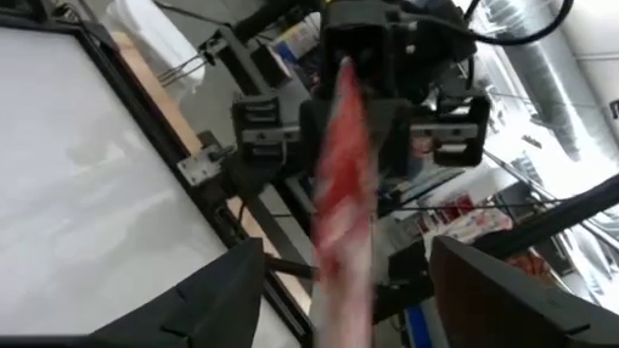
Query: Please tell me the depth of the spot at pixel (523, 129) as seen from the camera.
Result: Roughly 424.6 cm from the viewpoint.
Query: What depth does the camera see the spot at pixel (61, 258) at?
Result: Around 43.8 cm.
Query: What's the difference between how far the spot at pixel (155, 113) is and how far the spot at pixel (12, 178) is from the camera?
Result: 31.4 cm farther.
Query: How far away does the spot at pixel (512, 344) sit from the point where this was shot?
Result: Close to 6.9 cm.
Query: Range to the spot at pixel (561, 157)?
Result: 409.3 cm.
